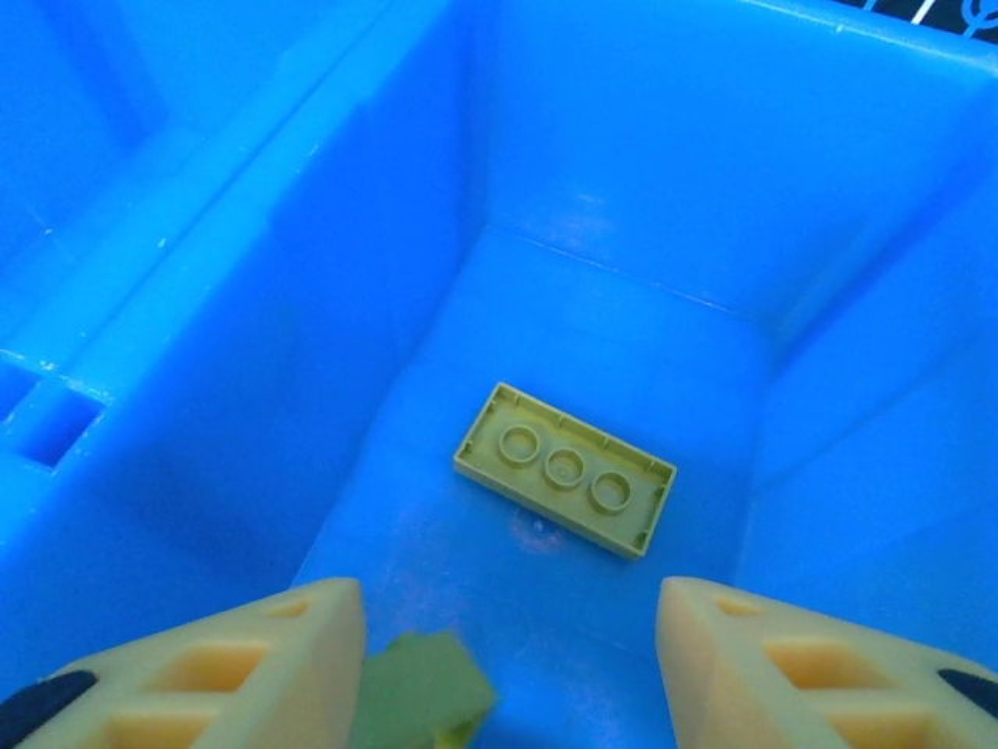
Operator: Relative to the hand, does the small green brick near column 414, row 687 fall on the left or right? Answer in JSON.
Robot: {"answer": "left"}
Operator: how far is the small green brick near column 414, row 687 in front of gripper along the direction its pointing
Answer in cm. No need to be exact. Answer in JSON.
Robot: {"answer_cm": 4}
